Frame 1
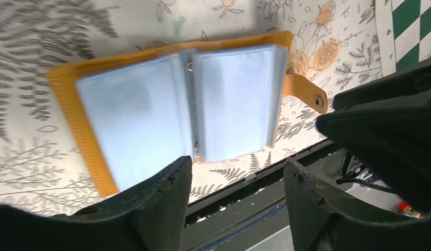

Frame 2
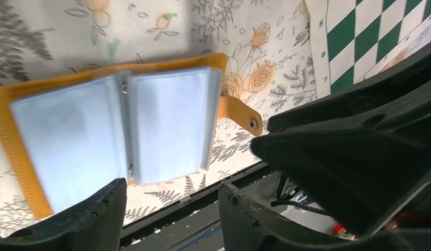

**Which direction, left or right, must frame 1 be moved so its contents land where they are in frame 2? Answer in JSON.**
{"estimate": "left"}

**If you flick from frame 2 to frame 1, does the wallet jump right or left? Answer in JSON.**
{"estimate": "right"}

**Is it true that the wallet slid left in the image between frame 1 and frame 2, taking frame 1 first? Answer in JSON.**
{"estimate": "yes"}

